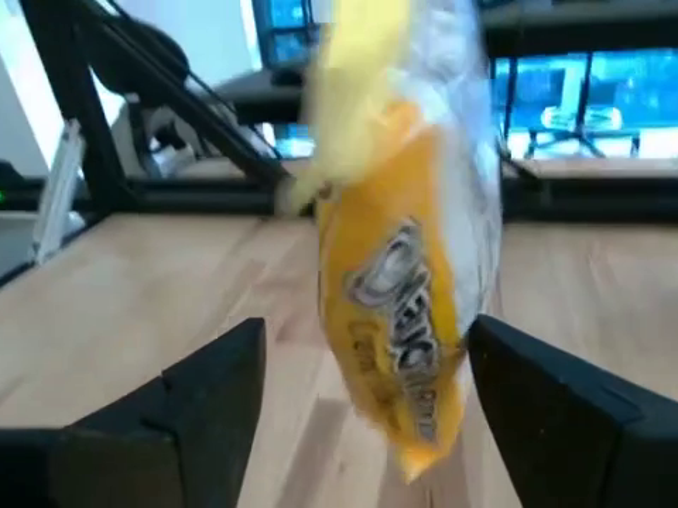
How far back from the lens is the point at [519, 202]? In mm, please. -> ~403 millimetres.
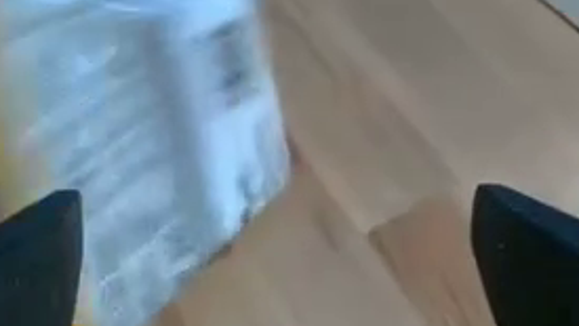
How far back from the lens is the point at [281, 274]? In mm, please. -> ~256 millimetres.
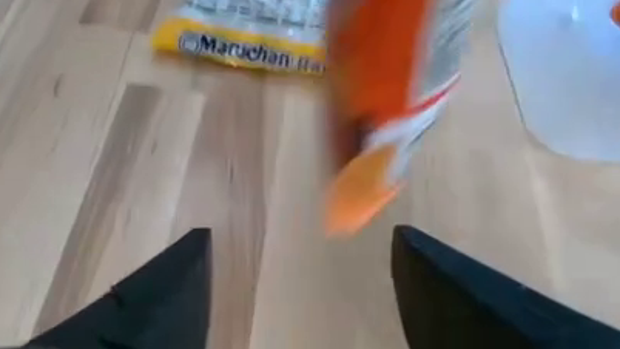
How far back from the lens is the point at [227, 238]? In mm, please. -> ~229 millimetres.
